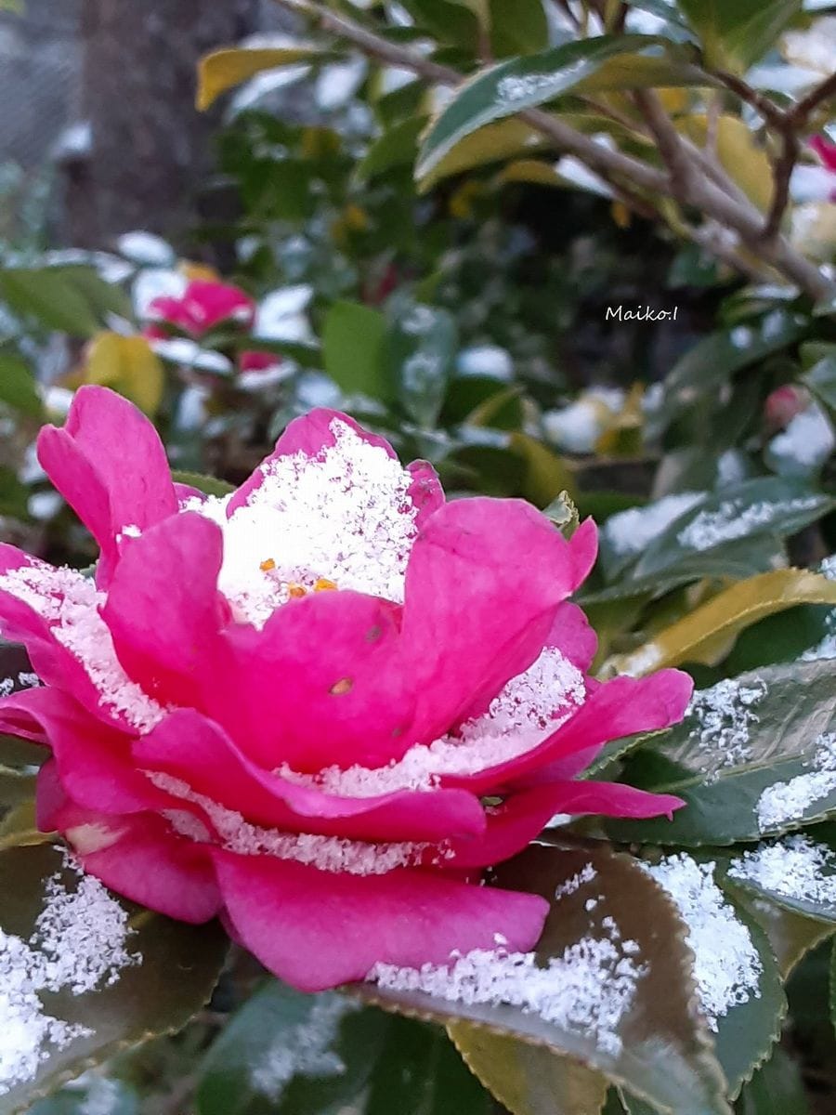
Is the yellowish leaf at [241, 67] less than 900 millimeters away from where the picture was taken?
Yes.
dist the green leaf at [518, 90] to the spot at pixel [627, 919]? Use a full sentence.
The distance of the green leaf at [518, 90] from the spot at pixel [627, 919] is about 138 millimeters.
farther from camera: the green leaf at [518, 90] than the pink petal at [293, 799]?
Yes.
